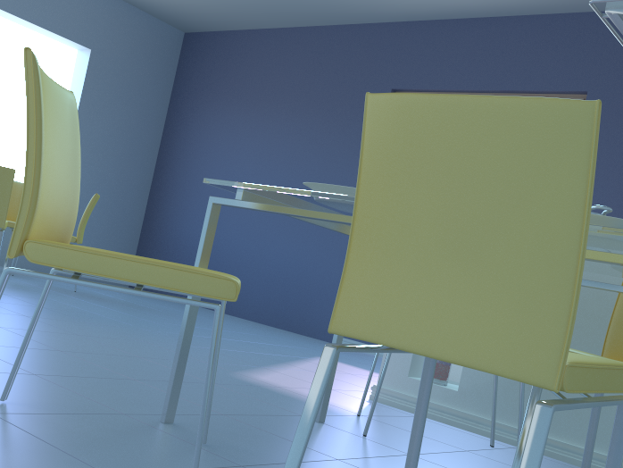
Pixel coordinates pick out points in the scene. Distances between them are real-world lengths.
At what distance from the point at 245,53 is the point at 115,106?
1266mm

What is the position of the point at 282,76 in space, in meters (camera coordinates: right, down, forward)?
(-0.25, -1.33, 6.78)

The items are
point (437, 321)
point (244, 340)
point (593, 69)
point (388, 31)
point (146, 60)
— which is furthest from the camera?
point (146, 60)

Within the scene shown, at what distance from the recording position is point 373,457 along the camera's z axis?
2.01m

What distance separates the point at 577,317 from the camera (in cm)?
275

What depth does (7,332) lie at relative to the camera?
108 inches

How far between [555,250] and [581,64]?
4561 millimetres

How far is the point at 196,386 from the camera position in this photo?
8.25 feet

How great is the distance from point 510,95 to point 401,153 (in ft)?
15.3

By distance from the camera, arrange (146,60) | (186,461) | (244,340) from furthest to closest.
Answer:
(146,60)
(244,340)
(186,461)

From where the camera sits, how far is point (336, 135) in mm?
6316

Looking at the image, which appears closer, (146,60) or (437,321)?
(437,321)

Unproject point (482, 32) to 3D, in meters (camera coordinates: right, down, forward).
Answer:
(1.20, -1.41, 5.72)

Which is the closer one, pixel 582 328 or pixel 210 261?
pixel 582 328

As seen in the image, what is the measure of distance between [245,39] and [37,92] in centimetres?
593

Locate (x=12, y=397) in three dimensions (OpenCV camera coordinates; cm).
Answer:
(-68, 37, 176)

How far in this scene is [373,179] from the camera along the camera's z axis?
1205 mm

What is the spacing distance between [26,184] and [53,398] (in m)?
0.68

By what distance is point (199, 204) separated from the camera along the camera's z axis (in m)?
7.11

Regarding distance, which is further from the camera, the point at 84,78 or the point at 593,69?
the point at 84,78

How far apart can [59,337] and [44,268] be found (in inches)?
158

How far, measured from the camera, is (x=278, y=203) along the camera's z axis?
6.35ft

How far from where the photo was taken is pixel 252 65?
23.0ft
